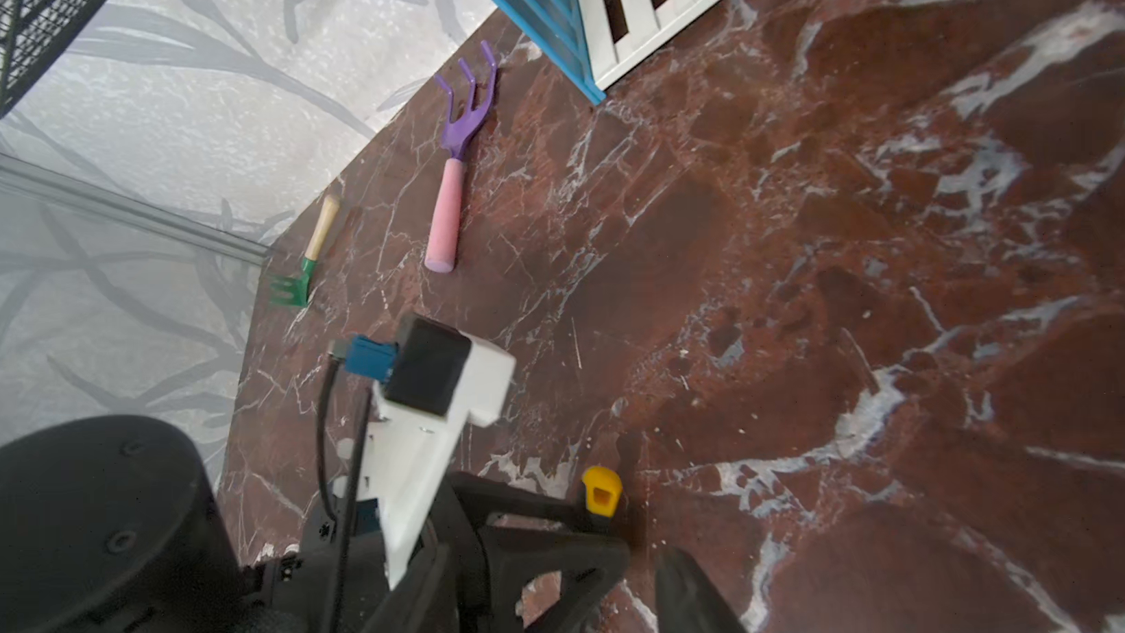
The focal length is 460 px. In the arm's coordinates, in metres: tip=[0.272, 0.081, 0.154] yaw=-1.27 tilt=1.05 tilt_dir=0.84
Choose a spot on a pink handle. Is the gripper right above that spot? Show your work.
Pink handle: at (439, 258)
Spot straight below the gripper: (784, 535)
Error right in the image ≈ -0.243 m
Error up in the image ≈ 0.194 m
Image right, in the arm's axes = (cos(yaw), sin(yaw)) = (cos(-1.27), sin(-1.27)) = (0.296, -0.955)
Image up, in the arm's axes = (-sin(yaw), cos(yaw)) = (0.955, 0.296)
Move = error right × image right + error up × image up = -0.243 × (0.296, -0.955) + 0.194 × (0.955, 0.296) = (0.113, 0.289) m
Target = tip + move = (0.272, 0.081) + (0.113, 0.289) = (0.385, 0.370) m
Length of the move = √(0.113² + 0.289²) = 0.310 m
Lined up (within 0.02 m)? 0.310 ≥ 0.02, so no
